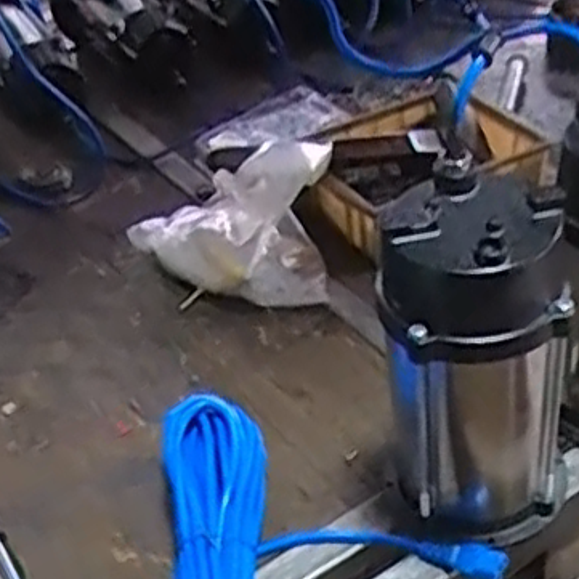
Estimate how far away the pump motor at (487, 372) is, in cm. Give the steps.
Edges: (465, 158), (450, 532)
Physical size ~ 26.3 cm
Size in the image = sqrt((465 - 450)**2 + (532 - 158)**2) = 374 px
Focal length ~ 970 px
Depth = focal length * physical size / size in the image = 970 * 26.3 / 374 = 68.2 cm
